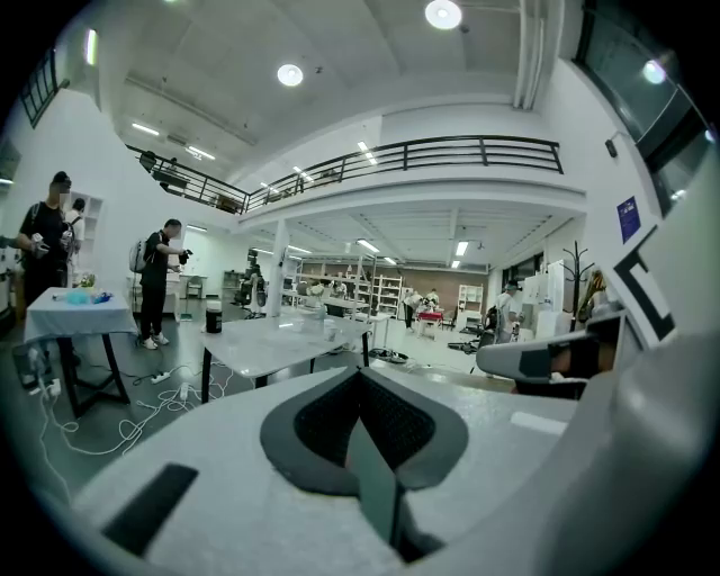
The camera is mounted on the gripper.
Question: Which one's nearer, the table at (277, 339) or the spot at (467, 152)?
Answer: table at (277, 339)

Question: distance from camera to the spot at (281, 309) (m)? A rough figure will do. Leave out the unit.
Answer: 3.9

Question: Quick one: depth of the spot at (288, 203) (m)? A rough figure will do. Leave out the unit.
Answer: 3.4

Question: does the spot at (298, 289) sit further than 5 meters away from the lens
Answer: Nope

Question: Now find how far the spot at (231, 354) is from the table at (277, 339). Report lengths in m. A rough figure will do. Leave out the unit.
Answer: 0.3

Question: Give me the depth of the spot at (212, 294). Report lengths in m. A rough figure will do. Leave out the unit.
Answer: 4.4

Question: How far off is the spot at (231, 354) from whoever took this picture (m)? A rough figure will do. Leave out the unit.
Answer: 0.5

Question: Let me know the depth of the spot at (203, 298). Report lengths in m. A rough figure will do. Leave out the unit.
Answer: 4.1

